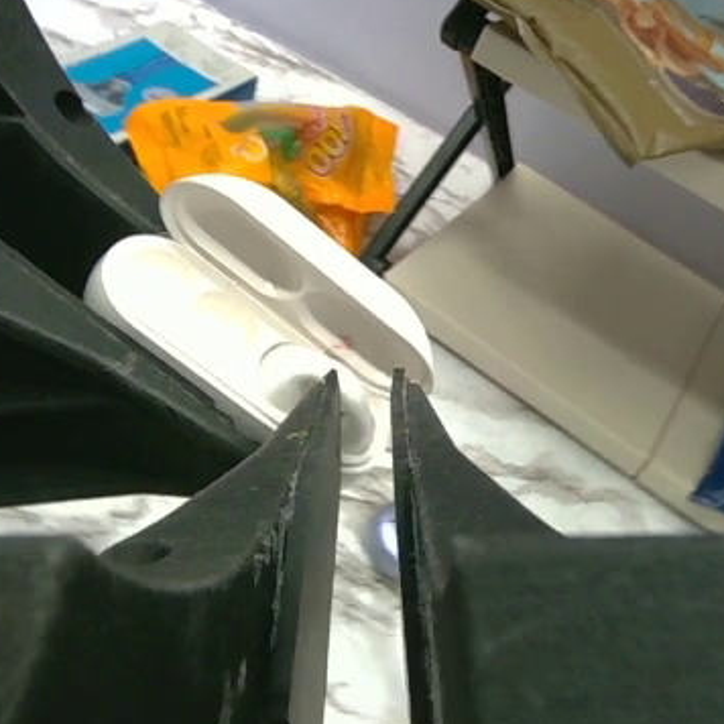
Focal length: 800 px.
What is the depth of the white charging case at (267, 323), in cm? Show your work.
Physical span ≈ 3.8 cm
Edge pixels: (210, 394), (335, 242)
Apparent span = √((335 − 210)² + (394 − 242)²) = 197 px
Depth = focal length × physical span ÷ apparent span = 800 × 3.8 ÷ 197 = 15.4 cm
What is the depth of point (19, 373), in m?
0.145
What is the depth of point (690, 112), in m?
0.377
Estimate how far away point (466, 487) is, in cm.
9.4
